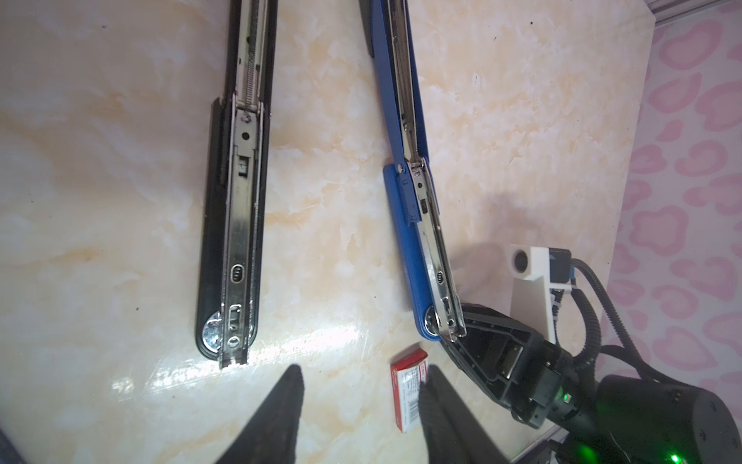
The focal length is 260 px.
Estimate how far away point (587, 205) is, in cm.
42.8
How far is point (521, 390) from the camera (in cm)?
21.7
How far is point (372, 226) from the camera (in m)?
0.222
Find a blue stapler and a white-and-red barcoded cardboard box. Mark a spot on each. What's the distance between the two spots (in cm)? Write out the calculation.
Blue stapler: at (410, 192), depth ≈ 20.5 cm
White-and-red barcoded cardboard box: at (408, 369), depth ≈ 25.1 cm
Difference across the image ≈ 15.4 cm
Depth difference = 25.1 - 20.5 = 4.6 cm
Straight-line distance = √(difference across the image² + depth difference²) = √(15.4² + 4.6²) = 16.1 cm
